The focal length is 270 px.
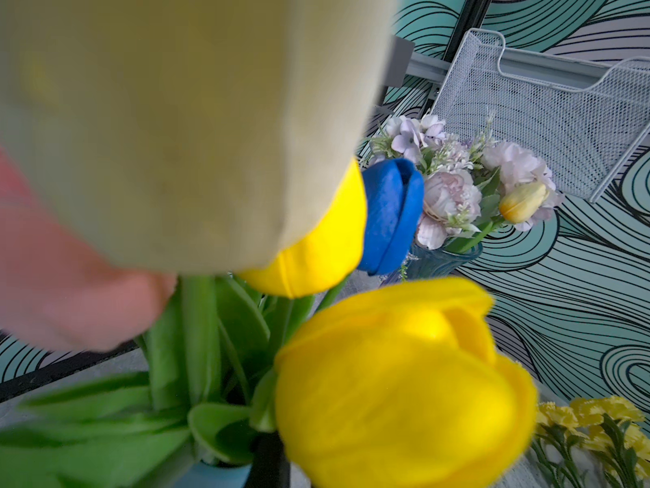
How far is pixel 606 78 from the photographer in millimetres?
382

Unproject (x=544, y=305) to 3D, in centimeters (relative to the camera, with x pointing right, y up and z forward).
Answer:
(40.7, -10.8, 54.9)

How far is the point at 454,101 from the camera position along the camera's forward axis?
500mm

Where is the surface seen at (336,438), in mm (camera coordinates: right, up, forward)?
(2, -38, 57)

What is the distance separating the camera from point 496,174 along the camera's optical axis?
1.140 feet

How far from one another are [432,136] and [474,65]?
0.768 ft

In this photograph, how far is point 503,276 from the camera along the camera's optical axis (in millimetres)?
586

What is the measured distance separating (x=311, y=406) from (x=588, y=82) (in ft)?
1.808

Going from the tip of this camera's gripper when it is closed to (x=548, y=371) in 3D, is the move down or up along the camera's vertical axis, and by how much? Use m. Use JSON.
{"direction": "down", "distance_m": 0.178}

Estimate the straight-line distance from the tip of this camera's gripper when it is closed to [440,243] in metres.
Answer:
0.208

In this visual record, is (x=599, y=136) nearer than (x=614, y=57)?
Yes

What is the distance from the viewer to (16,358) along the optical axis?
30.2 centimetres

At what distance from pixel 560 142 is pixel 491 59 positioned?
156 millimetres

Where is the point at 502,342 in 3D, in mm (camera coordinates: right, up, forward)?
(372, -195, 611)

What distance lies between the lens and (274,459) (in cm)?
6.4

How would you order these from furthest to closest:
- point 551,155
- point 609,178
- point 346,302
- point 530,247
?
point 530,247
point 551,155
point 609,178
point 346,302

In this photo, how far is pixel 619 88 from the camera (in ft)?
1.234

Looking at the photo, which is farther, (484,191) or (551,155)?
(551,155)

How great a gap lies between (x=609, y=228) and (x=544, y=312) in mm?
169

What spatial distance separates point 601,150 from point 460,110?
0.628 ft

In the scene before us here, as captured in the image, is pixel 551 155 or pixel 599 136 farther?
pixel 551 155

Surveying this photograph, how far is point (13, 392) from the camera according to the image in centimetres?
29.5

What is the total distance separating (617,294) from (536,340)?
0.480 feet

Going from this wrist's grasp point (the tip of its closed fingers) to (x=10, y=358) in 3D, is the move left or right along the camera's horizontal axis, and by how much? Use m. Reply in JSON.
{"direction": "left", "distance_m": 0.380}

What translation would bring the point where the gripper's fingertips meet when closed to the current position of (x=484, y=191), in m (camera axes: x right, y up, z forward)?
(0.199, 0.111, 0.257)

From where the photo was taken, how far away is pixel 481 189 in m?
0.350

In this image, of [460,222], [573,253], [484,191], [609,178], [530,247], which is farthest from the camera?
[530,247]
